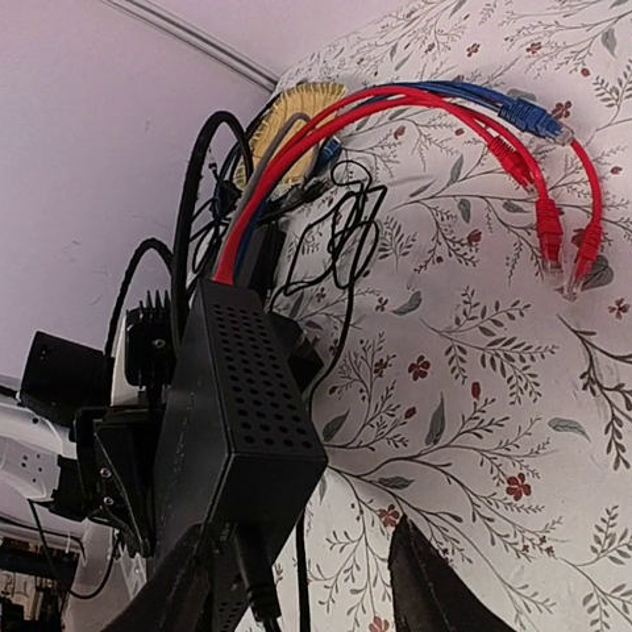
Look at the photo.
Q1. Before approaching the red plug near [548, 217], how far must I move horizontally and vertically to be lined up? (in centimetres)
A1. Approximately 13.6 cm to the right and 4.4 cm up.

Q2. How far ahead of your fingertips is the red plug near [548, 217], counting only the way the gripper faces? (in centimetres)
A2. 15.1 cm more.

